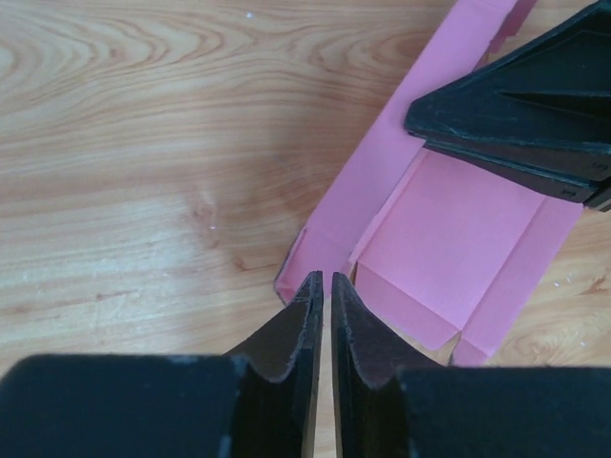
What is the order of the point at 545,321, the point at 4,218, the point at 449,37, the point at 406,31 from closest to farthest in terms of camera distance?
the point at 449,37, the point at 4,218, the point at 406,31, the point at 545,321

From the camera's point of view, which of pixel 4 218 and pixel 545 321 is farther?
pixel 545 321

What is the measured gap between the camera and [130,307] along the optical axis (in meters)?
0.231

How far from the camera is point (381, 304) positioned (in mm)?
258

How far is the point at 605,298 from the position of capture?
295mm

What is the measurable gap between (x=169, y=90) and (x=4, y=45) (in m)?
0.078

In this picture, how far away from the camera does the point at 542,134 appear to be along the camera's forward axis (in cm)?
14.5

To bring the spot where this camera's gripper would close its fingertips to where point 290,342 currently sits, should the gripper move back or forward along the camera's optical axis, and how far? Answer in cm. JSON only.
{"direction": "back", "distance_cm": 6.3}

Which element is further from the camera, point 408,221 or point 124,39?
point 408,221

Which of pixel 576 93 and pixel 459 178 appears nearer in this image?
pixel 576 93

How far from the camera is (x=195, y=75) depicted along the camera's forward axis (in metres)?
0.228

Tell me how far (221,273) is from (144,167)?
0.233 feet

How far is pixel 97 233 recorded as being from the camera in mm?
225

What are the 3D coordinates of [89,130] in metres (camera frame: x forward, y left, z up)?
(0.220, 0.112, 0.051)

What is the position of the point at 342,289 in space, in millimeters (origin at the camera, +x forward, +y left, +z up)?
(124, -11, -18)

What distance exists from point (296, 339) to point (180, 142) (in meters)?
0.171

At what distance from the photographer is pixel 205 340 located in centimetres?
24.1

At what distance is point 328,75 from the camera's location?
242 millimetres

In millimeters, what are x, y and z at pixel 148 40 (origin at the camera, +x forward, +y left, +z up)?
(222, 82, 99)

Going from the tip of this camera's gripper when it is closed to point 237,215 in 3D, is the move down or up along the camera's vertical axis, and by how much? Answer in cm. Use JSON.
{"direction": "up", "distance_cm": 2.7}

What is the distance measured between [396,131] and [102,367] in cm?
15.4

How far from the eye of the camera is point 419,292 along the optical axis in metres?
0.258

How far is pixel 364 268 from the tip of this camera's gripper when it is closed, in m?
0.110

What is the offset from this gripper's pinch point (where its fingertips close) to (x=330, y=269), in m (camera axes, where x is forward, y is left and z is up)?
(0.018, -0.003, 0.002)

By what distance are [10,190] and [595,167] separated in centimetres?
26.1

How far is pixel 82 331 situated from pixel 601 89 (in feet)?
0.868

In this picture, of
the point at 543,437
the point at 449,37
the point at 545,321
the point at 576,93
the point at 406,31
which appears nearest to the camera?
the point at 543,437
